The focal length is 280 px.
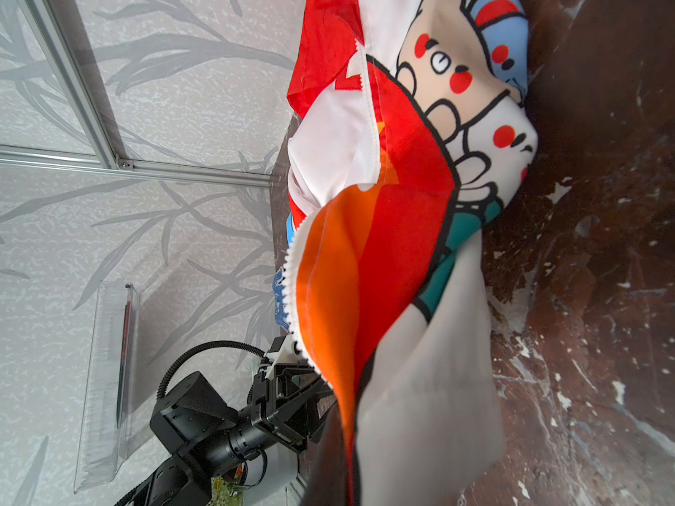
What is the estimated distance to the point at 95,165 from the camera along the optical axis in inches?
28.98

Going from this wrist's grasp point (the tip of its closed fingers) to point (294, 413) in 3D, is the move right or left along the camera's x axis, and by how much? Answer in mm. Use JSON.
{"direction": "left", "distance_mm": 52}

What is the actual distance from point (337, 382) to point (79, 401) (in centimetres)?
81.2

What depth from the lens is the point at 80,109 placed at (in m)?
0.57

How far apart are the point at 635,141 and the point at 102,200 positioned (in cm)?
95.6

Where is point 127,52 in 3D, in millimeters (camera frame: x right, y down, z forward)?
(-364, -326, 510)

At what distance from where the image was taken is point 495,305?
19.6cm

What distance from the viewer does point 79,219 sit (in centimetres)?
71.2

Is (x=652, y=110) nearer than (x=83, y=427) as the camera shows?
Yes

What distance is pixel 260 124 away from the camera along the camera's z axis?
2.325 ft

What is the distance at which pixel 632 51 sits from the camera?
0.431ft

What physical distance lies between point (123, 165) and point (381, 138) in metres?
0.81

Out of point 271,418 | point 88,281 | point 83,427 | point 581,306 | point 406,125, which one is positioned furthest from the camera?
point 88,281

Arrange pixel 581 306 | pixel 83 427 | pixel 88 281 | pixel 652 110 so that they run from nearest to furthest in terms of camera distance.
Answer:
1. pixel 652 110
2. pixel 581 306
3. pixel 83 427
4. pixel 88 281

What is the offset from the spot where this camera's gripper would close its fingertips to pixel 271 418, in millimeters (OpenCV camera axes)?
(-77, 124, 229)

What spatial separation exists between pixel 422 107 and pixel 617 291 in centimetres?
14.2

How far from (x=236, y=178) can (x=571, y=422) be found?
2.906 feet

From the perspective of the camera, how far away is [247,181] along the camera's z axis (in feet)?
2.90

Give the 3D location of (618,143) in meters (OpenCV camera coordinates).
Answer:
(0.138, -0.051, 0.136)

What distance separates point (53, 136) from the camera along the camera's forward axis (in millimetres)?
659

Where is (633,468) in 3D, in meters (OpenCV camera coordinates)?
(0.142, 0.096, 0.131)

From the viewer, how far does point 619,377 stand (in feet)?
0.44

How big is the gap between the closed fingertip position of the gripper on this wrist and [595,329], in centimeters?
14.3

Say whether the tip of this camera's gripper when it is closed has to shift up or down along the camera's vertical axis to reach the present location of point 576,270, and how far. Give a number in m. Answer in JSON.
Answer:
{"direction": "up", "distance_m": 0.042}

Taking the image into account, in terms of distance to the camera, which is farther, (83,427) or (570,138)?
(83,427)

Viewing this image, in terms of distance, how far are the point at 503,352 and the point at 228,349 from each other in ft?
2.37

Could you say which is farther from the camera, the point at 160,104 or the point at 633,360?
the point at 160,104
